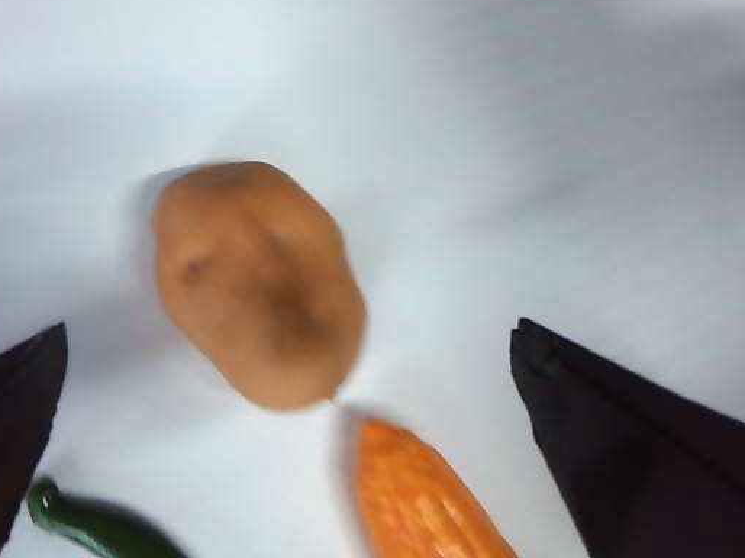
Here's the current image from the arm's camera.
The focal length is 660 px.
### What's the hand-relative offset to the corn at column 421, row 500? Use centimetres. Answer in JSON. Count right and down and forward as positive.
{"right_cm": 4.3, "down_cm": 9.8, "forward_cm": 6.0}

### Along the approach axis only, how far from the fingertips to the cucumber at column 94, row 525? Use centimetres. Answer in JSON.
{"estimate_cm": 6.0}

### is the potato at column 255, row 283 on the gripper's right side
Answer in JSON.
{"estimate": false}

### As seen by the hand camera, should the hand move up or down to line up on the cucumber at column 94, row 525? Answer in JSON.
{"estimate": "down"}

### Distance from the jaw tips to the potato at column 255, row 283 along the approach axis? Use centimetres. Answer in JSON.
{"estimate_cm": 7.7}

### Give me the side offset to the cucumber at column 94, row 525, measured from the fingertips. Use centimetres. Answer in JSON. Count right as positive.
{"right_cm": -6.8}

